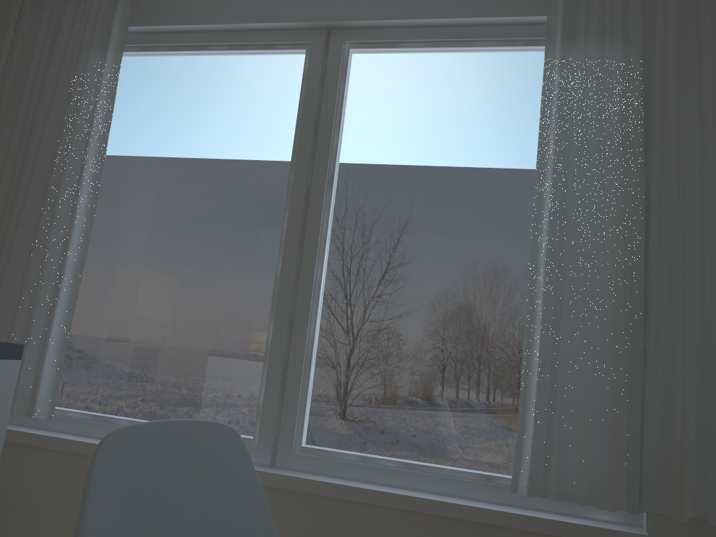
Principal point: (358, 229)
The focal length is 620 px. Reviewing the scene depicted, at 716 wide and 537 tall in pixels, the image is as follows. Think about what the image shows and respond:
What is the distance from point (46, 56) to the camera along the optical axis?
3036mm

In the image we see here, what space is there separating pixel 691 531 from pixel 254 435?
160cm

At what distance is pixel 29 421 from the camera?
2756 mm

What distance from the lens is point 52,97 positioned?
9.72 ft

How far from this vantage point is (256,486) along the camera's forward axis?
0.95 meters

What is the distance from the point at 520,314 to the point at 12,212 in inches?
90.0

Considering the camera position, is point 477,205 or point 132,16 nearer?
point 477,205

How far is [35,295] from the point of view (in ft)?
8.85

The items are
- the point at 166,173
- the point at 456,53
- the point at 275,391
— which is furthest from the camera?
the point at 166,173

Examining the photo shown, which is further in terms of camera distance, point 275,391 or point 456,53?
point 456,53

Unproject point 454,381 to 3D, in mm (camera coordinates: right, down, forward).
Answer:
(377, 591, 2408)

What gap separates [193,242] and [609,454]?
1.88 meters

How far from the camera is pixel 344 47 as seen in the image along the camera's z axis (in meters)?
2.82

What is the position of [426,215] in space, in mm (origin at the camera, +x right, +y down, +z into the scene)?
(287, -60, 2579)

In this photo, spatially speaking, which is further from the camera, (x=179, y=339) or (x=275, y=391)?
(x=179, y=339)

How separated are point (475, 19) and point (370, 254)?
109cm

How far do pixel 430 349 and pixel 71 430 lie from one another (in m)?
1.61

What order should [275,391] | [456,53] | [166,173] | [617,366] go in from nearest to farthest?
[617,366] → [275,391] → [456,53] → [166,173]

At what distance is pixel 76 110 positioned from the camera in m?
2.89

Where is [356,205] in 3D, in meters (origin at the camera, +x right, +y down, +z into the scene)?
(-0.01, -0.10, 2.66)

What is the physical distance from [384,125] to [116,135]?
1335 millimetres

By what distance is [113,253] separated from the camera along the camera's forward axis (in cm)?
288

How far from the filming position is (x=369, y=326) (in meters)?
2.53
